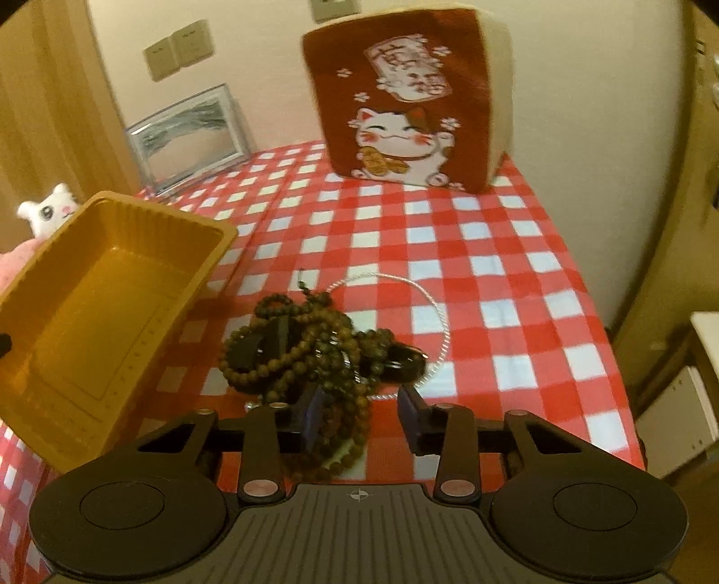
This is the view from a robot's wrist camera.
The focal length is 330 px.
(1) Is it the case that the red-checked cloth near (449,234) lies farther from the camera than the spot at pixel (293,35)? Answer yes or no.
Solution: no
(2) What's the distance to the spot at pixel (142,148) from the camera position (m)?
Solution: 0.488 meters
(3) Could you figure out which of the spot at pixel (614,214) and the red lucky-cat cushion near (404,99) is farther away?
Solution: the spot at pixel (614,214)
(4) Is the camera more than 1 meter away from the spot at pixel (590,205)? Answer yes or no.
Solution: no
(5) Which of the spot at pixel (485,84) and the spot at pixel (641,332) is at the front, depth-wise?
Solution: the spot at pixel (485,84)
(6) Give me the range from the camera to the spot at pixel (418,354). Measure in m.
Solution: 0.211 meters
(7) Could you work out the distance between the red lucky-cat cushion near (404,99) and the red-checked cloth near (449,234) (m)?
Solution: 0.171 meters
